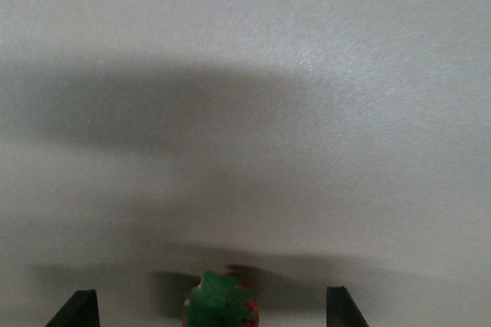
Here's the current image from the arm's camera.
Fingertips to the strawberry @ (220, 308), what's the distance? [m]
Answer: 0.016
